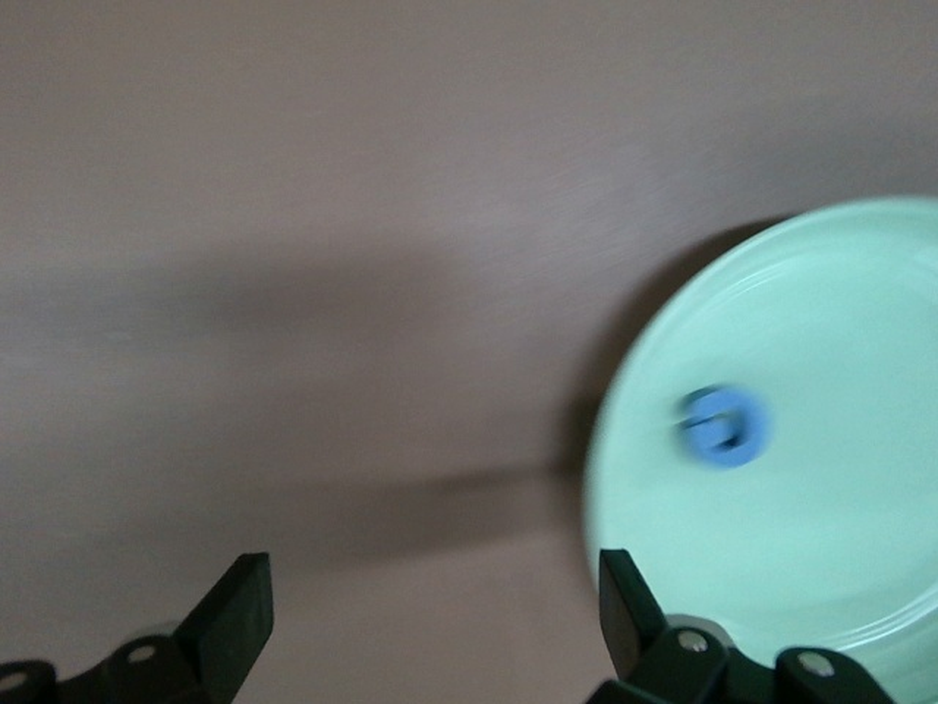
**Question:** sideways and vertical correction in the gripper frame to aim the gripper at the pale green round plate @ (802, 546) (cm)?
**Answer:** right by 14.2 cm, down by 2.3 cm

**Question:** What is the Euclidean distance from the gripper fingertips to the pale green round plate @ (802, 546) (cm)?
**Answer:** 15.4 cm

